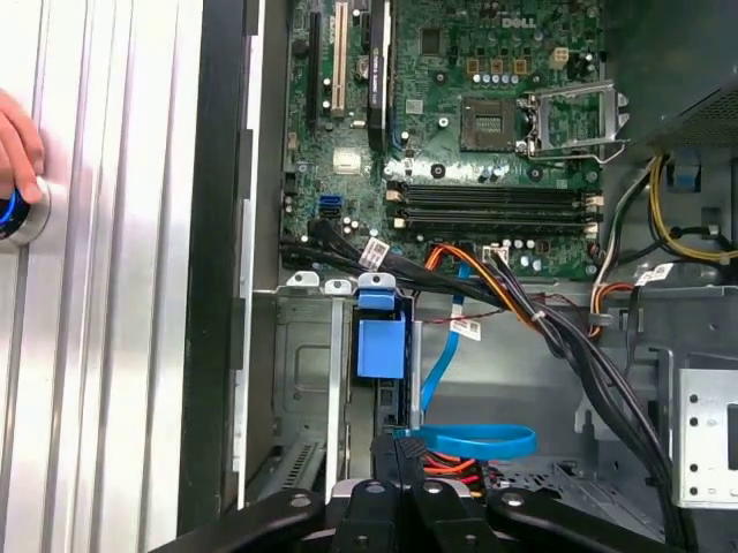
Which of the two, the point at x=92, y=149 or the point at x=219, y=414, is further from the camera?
The point at x=92, y=149.

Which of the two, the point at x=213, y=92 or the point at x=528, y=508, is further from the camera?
The point at x=213, y=92.

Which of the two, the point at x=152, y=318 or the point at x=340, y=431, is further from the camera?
The point at x=152, y=318.

